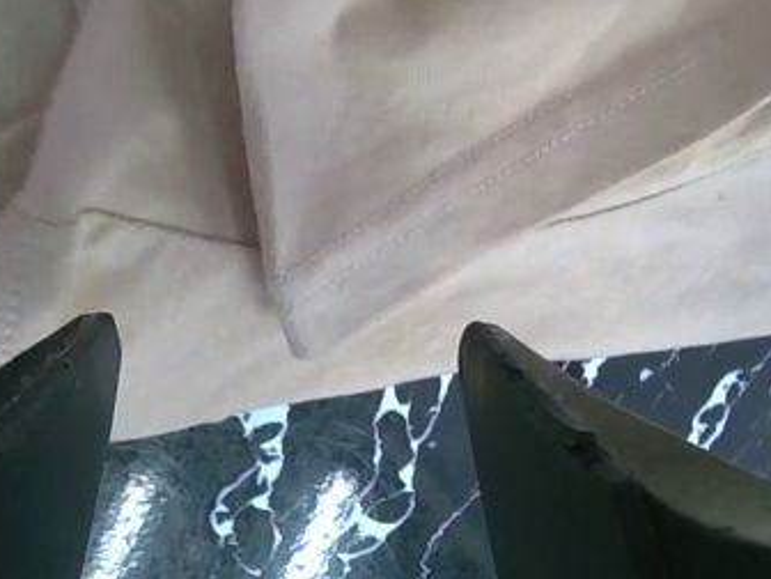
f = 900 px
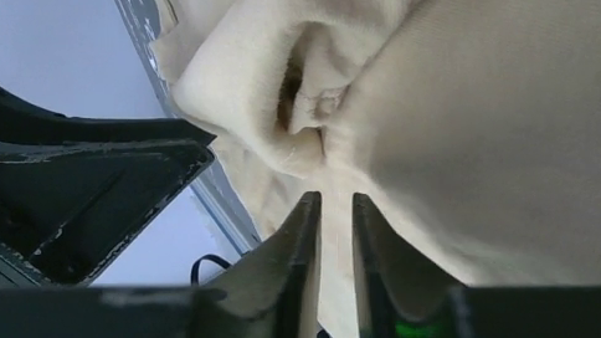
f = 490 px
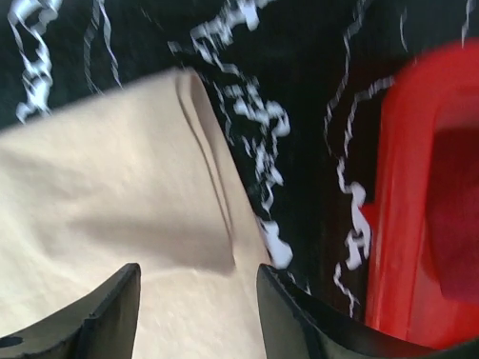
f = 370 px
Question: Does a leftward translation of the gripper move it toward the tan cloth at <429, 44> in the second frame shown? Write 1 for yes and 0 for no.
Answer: 0

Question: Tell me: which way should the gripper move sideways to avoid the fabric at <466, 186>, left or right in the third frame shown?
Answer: left

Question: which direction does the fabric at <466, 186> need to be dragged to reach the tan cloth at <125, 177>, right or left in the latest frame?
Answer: left

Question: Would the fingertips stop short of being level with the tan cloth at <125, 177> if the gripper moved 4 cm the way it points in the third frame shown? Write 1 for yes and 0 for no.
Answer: 1

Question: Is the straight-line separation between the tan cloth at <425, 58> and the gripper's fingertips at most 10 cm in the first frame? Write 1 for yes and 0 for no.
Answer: 1

